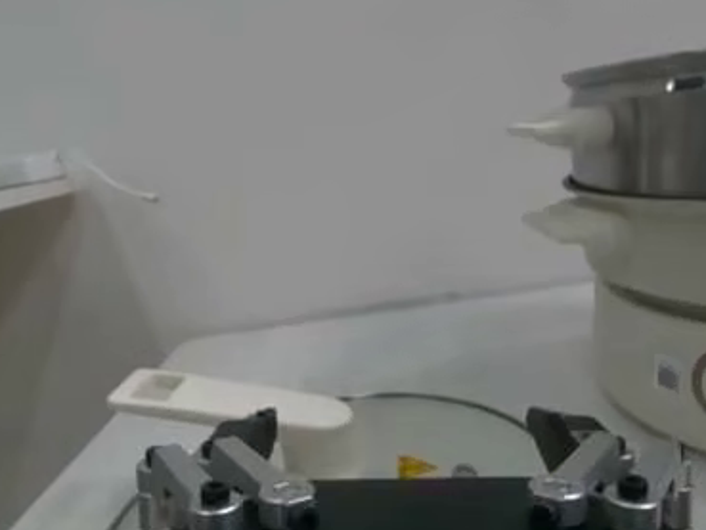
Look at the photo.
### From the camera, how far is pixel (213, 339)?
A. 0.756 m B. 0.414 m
A

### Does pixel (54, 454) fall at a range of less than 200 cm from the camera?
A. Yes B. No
A

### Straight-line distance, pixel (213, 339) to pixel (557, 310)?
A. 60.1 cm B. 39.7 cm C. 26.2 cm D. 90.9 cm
B

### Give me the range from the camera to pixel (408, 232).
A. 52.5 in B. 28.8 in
B

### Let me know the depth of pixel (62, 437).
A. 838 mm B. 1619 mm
A

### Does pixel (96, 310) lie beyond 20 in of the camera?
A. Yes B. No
A

